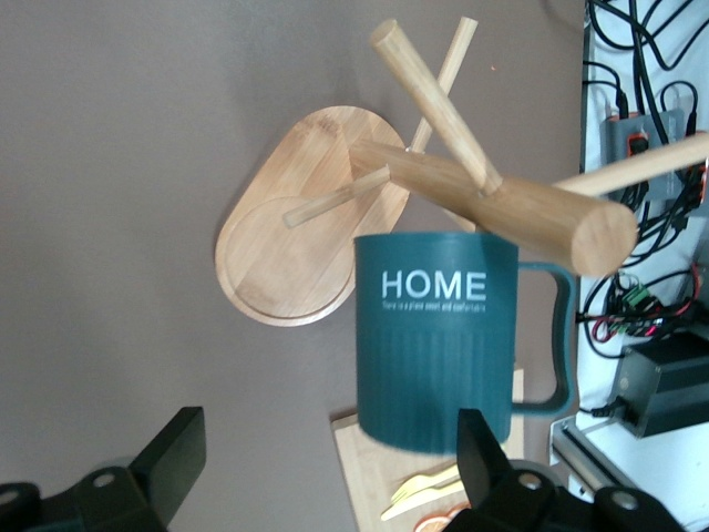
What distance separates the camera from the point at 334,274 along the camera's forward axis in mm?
421

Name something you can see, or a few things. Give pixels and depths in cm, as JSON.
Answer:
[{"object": "cup", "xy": [437, 355], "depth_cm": 18.2}, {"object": "rack", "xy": [288, 245], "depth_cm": 39.9}]

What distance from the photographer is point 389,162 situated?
284mm

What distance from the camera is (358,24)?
35.7 centimetres

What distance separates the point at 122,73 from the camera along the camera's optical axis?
1.067 feet

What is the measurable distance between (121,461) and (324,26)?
461 mm

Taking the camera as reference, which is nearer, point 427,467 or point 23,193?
point 23,193

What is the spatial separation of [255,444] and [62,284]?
0.834 ft

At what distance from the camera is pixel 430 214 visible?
434 mm

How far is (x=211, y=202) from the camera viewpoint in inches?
14.75

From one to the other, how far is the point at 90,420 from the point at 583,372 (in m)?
0.60

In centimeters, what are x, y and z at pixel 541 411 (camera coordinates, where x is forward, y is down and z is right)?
(21.2, 7.0, 9.1)

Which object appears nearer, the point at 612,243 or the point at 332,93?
the point at 612,243

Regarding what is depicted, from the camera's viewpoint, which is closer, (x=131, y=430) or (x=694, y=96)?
(x=131, y=430)

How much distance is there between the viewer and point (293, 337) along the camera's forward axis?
0.44 m

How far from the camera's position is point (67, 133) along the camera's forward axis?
32.9 cm

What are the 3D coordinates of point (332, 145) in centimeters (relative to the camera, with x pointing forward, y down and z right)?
(37.7, -11.0, -2.2)

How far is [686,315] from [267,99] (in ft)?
1.92
